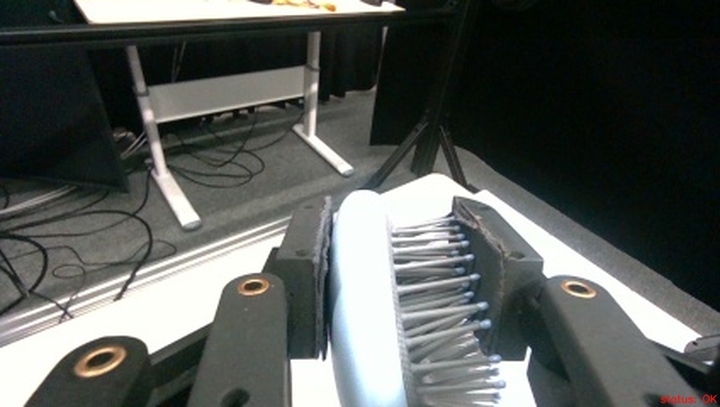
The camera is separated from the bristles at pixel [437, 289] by 9.3 cm.
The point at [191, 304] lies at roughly 41.8 cm from the camera.
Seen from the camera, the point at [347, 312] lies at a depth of 7.9 cm.
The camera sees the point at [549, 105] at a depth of 124.6 cm.
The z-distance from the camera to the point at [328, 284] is 8.8 cm.
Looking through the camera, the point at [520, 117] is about 134.8 cm away.
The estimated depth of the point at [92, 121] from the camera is 113.5 cm.
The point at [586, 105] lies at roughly 115.0 cm from the camera.
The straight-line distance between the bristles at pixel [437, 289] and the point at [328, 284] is 2.7 cm.
